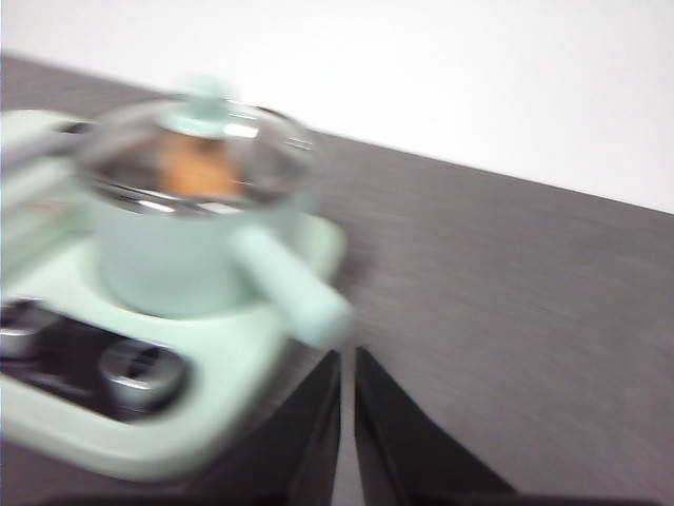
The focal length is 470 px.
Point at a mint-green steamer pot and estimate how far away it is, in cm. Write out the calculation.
Location: (181, 257)
Edge pixels: (98, 251), (310, 209)
Size in pixels = √((310 − 98)² + (251 − 209)²) = 216 px
Real size ≈ 13.7 cm
Distance from the camera = focal length × real size ÷ size in pixels = 470 × 13.7 ÷ 216 = 29.8 cm
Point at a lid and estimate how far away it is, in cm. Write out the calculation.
Location: (197, 152)
Edge pixels: (94, 188), (294, 121)
Size in pixels = √((294 − 94)² + (188 − 121)²) = 211 px
Real size ≈ 14.7 cm
Distance from the camera = focal length × real size ÷ size in pixels = 470 × 14.7 ÷ 211 = 32.7 cm
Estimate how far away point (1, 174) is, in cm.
30.0
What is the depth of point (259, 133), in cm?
33.2
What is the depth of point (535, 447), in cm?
32.8
